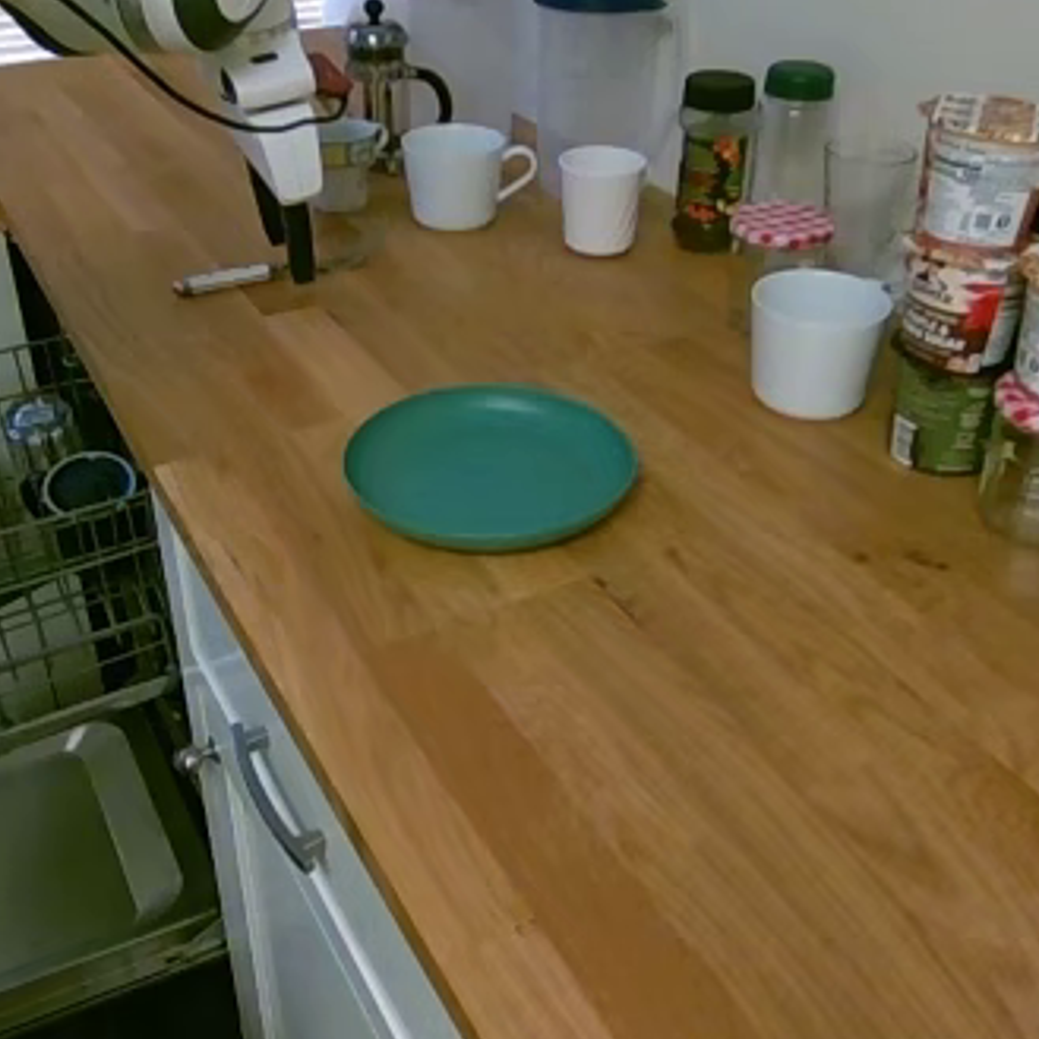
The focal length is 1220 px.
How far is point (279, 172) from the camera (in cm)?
97.2
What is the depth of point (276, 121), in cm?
95.8
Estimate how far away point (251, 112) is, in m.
0.959
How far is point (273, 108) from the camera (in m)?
0.961
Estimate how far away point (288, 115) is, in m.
0.961
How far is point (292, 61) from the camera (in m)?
0.962
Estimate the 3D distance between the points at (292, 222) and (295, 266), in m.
0.046
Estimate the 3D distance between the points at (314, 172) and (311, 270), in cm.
12.0
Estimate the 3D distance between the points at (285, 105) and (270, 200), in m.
0.175
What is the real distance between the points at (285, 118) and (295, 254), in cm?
13.8
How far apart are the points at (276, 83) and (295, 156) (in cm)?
5.6
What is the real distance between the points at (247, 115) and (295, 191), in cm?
6.8
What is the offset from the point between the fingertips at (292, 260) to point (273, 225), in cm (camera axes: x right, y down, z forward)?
-2.0, -3.6, 1.7
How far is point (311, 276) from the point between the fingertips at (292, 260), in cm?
4.8
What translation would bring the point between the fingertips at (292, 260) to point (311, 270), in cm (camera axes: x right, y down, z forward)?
2.4, 1.6, -4.2
